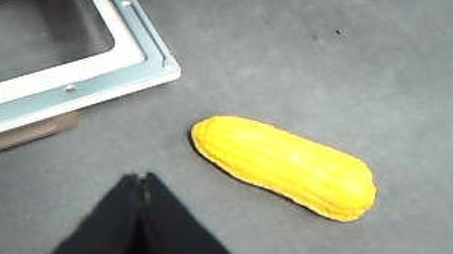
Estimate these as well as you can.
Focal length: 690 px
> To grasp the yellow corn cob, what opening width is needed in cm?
4.1 cm
